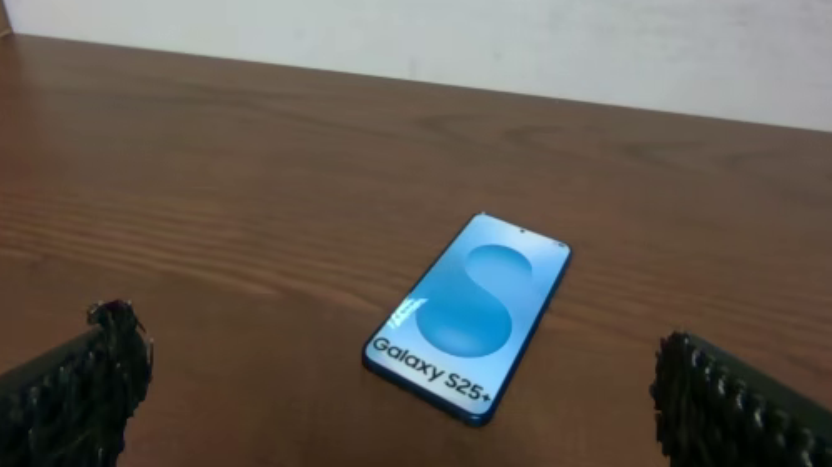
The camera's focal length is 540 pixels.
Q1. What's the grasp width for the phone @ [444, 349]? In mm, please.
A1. 73

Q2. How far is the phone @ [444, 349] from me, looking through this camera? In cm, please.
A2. 29

